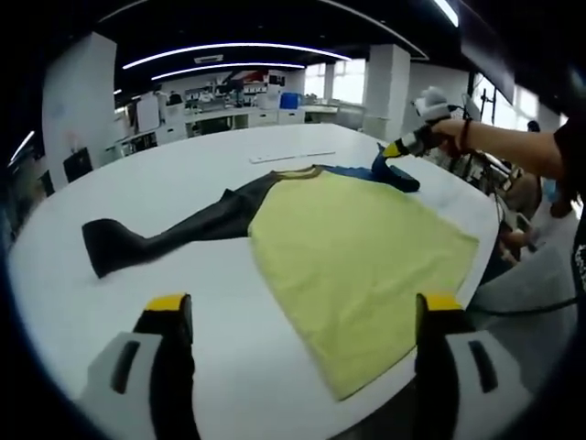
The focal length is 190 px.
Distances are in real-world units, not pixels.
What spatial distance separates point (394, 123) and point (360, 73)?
206.3cm

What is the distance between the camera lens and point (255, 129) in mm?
982

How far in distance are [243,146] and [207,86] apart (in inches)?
250.28

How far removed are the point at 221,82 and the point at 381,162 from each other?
22.575ft

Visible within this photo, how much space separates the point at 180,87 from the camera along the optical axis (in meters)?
4.363

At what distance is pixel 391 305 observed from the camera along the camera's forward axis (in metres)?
0.194

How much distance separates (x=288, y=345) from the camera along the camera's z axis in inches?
6.25

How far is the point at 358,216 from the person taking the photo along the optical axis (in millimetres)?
336

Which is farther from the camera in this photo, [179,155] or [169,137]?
[169,137]

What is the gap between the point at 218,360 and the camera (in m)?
0.135

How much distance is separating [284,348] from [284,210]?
22.7cm

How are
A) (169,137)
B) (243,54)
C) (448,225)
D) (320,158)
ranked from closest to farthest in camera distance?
(448,225)
(320,158)
(169,137)
(243,54)

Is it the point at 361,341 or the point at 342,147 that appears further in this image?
the point at 342,147

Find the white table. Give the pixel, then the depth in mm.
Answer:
[137,197], 366 mm

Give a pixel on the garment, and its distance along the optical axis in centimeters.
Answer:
(357,247), 27.2 centimeters

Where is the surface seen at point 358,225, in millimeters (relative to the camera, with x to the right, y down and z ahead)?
(95, 16, 315)

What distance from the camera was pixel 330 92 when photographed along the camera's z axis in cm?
549.8

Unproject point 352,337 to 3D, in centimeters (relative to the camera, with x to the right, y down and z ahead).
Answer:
(5.2, 12.3, 16.5)

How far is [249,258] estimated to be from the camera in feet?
0.820
